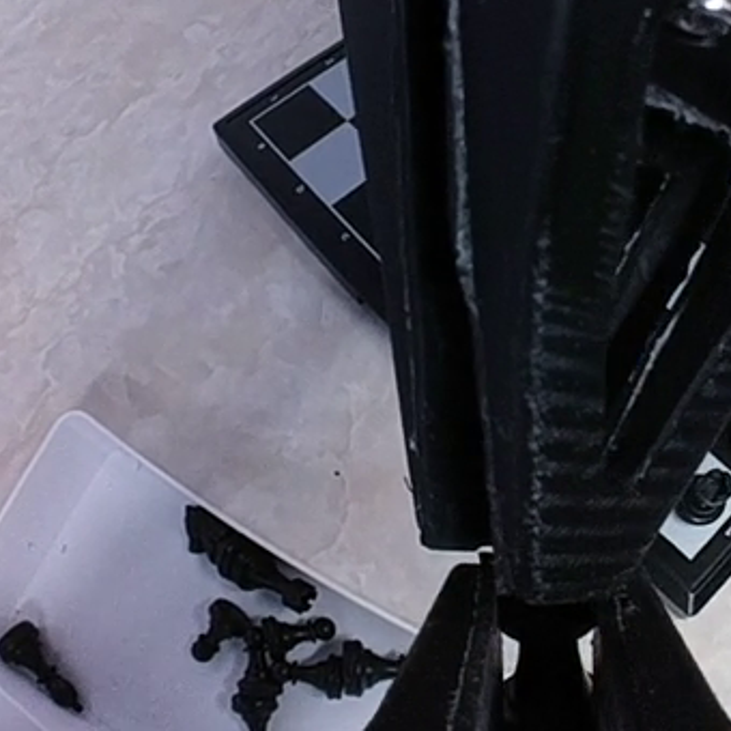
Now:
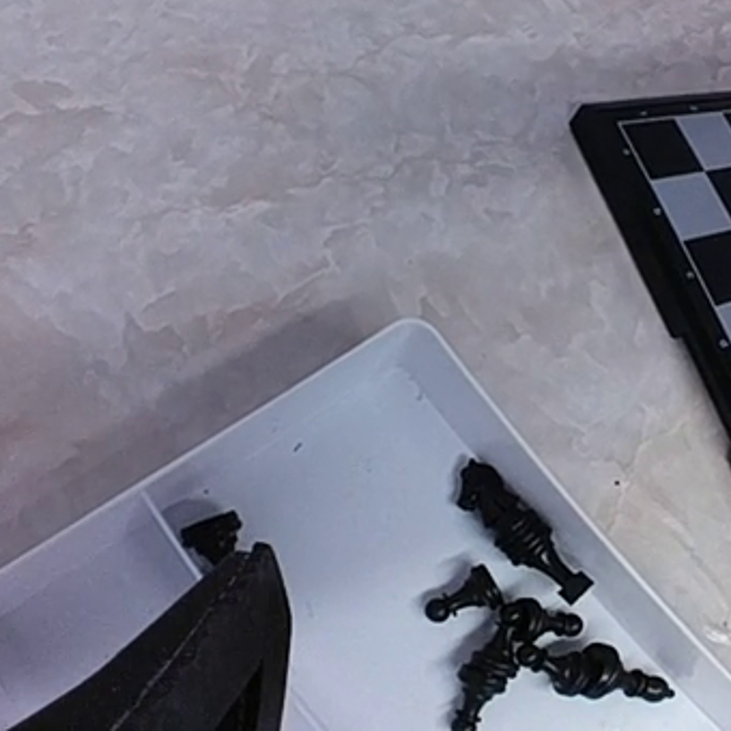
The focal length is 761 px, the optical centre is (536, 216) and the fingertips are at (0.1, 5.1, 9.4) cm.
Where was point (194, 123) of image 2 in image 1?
out of view
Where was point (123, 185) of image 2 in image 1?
out of view
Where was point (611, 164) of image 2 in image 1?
[255, 163]
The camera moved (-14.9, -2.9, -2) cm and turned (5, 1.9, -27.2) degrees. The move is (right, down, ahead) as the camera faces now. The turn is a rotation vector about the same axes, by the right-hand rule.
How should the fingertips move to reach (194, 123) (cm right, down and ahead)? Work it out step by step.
Match in image 1: out of view, so can't triangulate
Depth by eye ≈ 29.0 cm
Right of the camera ≈ -14.0 cm
Down from the camera ≈ -3.8 cm
Offset = (right, down, depth) − fingertips = (-14.0, -3.8, 29.0) − (0.1, 5.1, 9.4) = (-14.1, -8.9, 19.6) cm
Between the fingers? no
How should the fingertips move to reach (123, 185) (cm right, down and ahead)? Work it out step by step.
Match in image 1: out of view, so can't triangulate
Depth by eye ≈ 26.5 cm
Right of the camera ≈ -16.0 cm
Down from the camera ≈ -1.2 cm
Offset = (right, down, depth) − fingertips = (-16.0, -1.2, 26.5) − (0.1, 5.1, 9.4) = (-16.1, -6.3, 17.1) cm
Between the fingers? no
